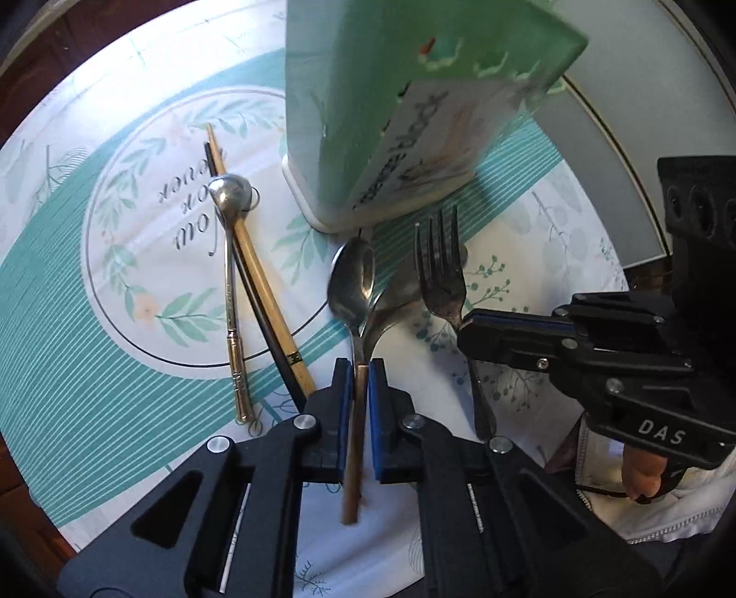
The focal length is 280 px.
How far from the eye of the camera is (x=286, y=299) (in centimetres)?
14.6

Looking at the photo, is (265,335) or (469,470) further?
(265,335)

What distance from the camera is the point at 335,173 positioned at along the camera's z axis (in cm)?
10.4

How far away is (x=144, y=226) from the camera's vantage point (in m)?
0.133

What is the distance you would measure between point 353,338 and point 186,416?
0.104 meters

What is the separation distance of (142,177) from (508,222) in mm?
264

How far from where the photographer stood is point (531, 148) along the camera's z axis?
8.55 inches

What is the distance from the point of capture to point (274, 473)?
0.184 feet

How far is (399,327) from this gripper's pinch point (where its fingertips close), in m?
0.037

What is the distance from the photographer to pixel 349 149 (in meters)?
0.087

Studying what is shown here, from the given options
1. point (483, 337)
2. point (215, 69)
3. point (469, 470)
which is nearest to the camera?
point (469, 470)

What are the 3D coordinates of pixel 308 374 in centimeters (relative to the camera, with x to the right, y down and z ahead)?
(-2.7, 4.4, 13.9)

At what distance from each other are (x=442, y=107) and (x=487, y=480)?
10.3cm

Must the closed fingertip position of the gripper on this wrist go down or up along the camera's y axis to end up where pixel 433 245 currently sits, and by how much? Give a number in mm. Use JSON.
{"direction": "up", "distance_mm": 55}

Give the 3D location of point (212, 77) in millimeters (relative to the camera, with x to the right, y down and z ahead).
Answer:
(-123, -175, 158)

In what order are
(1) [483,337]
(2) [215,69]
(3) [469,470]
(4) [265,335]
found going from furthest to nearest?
(2) [215,69], (4) [265,335], (1) [483,337], (3) [469,470]

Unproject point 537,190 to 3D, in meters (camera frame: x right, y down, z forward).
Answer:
(0.157, -0.089, 0.205)

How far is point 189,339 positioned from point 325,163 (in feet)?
0.372

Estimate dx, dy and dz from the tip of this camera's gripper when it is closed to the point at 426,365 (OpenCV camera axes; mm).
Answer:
(38, 9, 26)

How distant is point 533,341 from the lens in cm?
9.8

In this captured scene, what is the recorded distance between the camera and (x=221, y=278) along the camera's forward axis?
14.0 cm

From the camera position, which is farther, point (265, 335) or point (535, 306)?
point (535, 306)

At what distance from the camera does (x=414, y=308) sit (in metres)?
0.152

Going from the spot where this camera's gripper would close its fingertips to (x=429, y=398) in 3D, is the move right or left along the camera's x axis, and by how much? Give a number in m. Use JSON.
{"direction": "right", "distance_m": 0.040}

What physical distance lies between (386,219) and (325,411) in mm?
117

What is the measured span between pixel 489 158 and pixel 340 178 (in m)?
0.160

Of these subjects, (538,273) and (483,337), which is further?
(538,273)
